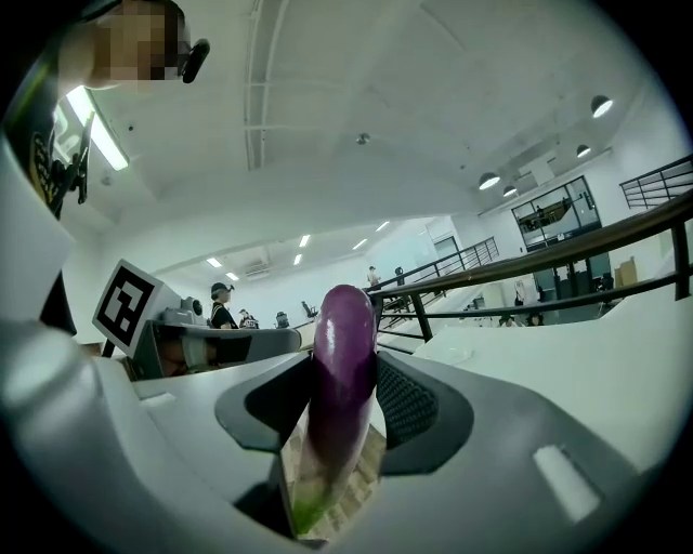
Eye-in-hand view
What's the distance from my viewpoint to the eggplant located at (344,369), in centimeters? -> 9.0 cm
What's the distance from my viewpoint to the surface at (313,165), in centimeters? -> 259.2 cm
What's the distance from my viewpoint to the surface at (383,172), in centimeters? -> 314.8 cm
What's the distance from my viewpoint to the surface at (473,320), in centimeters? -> 413.1 cm
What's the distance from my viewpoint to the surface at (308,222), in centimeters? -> 247.6 cm
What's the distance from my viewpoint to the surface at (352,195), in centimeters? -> 284.5 cm
